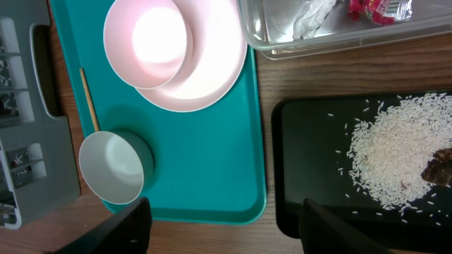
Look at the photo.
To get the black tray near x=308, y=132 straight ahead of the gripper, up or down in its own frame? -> down
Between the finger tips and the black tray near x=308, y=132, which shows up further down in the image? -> the finger tips
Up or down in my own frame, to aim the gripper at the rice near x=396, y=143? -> down
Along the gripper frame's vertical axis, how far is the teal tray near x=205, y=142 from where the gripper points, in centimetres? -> down by 9.5 centimetres
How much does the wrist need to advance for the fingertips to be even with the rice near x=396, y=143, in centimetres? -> 16.6 centimetres
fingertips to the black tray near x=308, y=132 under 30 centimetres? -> yes
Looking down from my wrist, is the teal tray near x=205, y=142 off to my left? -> yes
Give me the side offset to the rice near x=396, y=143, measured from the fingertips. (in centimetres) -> right by 20.4 centimetres
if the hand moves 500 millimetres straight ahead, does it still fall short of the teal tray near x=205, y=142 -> no
